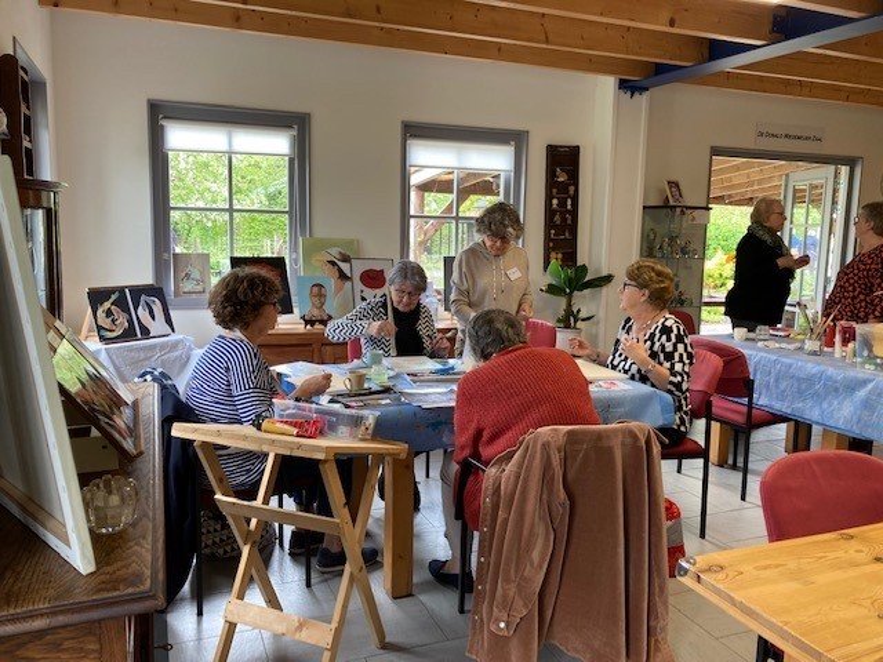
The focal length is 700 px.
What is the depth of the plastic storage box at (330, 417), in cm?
201.2
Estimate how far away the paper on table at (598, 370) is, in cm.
305.7
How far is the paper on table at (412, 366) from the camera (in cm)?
318.9
